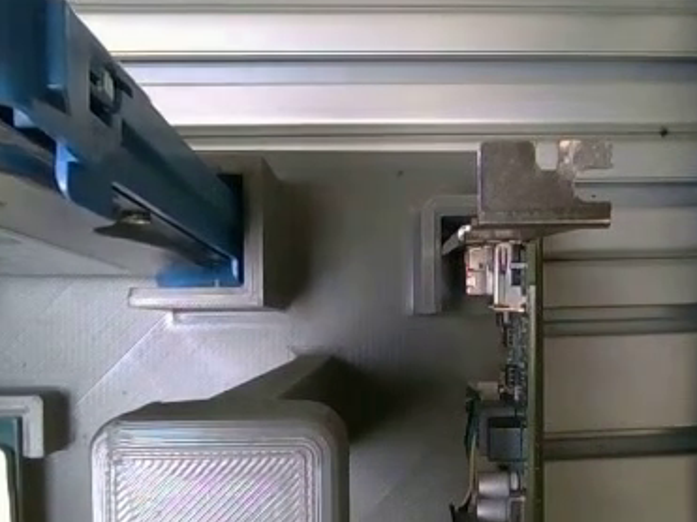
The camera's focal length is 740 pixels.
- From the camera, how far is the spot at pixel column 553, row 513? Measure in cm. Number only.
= 22.3
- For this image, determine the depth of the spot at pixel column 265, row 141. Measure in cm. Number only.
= 23.7
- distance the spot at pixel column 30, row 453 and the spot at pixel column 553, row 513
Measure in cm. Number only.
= 15.6
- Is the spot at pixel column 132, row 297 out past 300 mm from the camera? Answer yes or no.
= no
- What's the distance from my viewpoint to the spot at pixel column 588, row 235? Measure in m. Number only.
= 0.229
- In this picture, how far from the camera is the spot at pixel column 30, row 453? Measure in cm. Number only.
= 21.3
